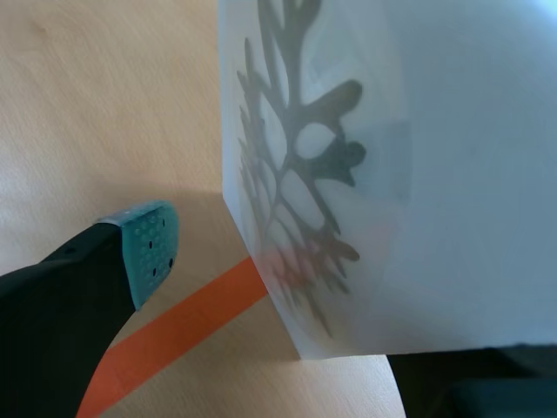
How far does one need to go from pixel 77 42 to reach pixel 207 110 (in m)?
0.105

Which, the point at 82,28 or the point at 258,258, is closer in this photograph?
the point at 258,258

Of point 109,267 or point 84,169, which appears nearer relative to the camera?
point 109,267

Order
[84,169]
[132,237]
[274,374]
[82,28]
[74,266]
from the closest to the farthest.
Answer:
[74,266]
[132,237]
[274,374]
[84,169]
[82,28]

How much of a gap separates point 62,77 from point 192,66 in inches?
3.22

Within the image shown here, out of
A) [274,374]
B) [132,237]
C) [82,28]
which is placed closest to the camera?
[132,237]

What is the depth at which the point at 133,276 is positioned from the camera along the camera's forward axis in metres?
0.114

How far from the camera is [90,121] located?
0.662 ft

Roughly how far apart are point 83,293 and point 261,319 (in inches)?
3.50

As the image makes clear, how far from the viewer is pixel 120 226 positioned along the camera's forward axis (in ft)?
0.354

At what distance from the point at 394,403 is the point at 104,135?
0.682ft

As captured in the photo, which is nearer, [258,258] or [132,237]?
[132,237]

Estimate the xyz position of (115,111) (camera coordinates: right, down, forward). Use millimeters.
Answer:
(-103, -59, 207)

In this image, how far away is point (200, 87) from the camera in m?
0.222

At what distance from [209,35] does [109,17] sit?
0.238 ft

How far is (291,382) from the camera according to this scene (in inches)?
5.95

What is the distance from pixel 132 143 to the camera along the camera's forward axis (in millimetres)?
198

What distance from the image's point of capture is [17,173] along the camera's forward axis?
0.181 metres

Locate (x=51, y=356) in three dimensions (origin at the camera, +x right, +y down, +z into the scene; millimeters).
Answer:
(-55, 36, 80)

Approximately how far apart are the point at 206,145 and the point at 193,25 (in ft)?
0.352

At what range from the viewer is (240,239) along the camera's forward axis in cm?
17.8

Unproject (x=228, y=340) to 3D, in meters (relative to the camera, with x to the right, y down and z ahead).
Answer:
(-0.026, 0.062, 0.157)

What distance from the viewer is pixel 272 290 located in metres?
0.162
